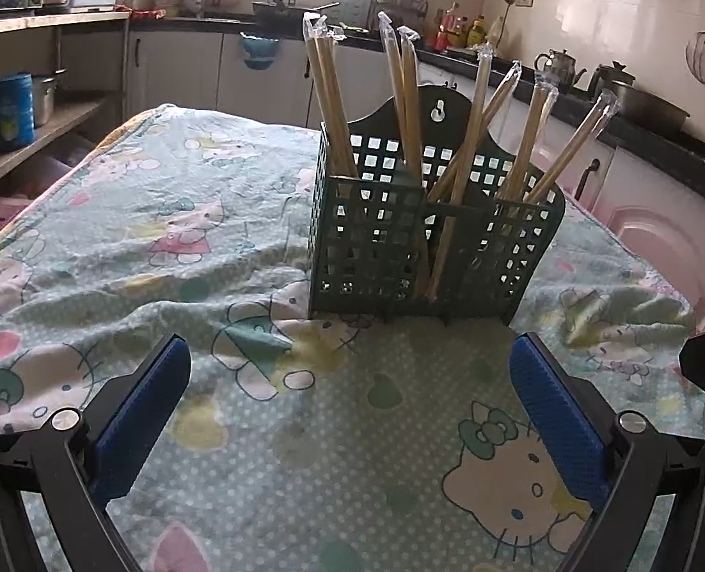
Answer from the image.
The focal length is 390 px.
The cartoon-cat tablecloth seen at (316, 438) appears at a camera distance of 20.2 centimeters.
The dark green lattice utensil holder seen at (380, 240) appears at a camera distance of 25.5 centimeters.
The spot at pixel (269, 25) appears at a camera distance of 134.3 centimeters.
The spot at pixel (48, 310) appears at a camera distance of 21.6 centimeters.
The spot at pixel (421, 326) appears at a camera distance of 29.4 centimeters.
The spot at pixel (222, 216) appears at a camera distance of 36.5 centimeters.
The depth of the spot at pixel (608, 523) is 4.7 centimeters.
